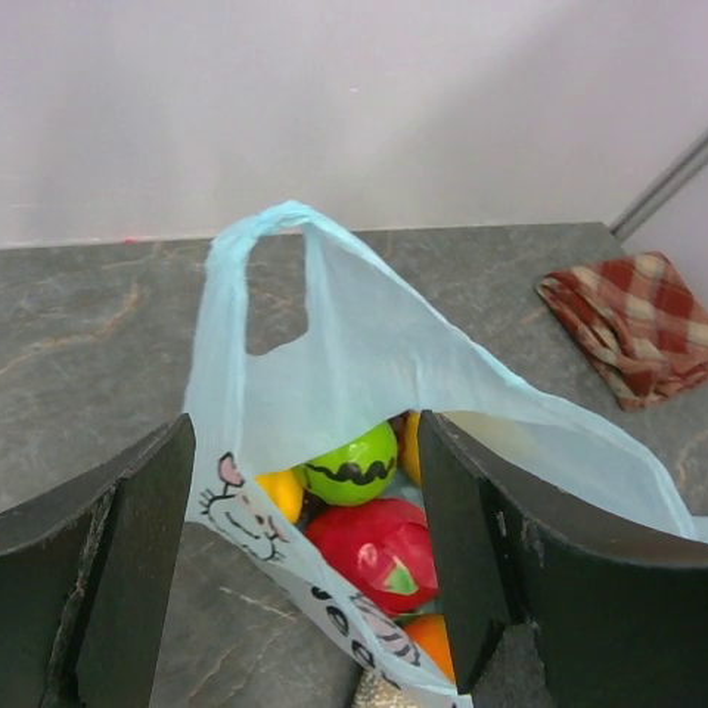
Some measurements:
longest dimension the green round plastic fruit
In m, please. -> around 0.072 m
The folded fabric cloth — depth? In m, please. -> around 0.782 m
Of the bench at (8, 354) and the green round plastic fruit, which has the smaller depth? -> the green round plastic fruit
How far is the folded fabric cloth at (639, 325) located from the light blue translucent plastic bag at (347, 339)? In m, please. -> around 0.594 m
